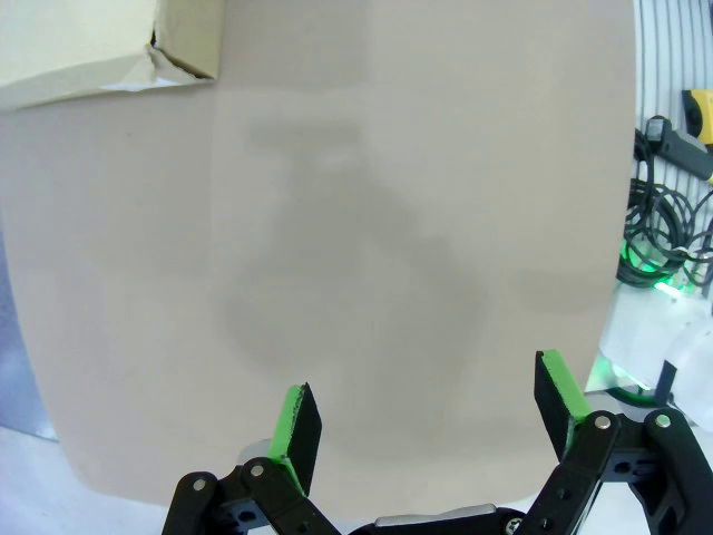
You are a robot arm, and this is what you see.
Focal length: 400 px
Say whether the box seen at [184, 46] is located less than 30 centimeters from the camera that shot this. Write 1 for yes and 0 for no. 1
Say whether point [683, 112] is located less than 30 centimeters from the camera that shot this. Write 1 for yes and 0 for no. 0
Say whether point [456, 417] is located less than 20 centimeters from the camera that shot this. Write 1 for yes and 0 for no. 0
